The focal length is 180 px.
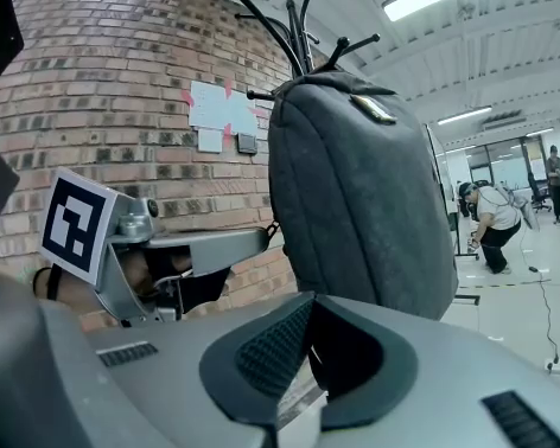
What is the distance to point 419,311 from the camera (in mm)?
143

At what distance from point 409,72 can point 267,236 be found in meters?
3.026

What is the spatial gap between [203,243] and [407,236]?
0.180 metres

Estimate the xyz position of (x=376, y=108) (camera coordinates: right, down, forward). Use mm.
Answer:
(120, -150, 180)

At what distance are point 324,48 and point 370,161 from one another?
1.805 metres

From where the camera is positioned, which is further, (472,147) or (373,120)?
(472,147)

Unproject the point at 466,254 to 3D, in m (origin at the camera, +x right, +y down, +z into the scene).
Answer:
(2.570, 0.511, 1.685)

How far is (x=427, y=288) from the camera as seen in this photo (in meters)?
0.147

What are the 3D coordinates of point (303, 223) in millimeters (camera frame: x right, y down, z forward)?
(21, 0, 165)

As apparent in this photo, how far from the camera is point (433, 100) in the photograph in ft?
6.388

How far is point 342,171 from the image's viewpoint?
0.149 m

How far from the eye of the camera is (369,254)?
0.463 ft

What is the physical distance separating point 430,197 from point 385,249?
3.72 inches

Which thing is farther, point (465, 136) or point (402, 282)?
point (465, 136)

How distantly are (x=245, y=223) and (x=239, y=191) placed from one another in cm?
12.7

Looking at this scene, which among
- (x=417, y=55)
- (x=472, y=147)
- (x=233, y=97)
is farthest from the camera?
(x=472, y=147)

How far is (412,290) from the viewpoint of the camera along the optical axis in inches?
5.57

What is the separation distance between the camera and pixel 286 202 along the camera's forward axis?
0.174 m

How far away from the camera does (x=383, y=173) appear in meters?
0.147

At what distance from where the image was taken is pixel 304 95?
0.167 meters

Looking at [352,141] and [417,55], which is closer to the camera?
[352,141]

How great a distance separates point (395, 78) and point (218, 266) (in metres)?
3.049

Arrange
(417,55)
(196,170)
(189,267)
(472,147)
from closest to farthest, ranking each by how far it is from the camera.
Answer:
1. (189,267)
2. (196,170)
3. (417,55)
4. (472,147)
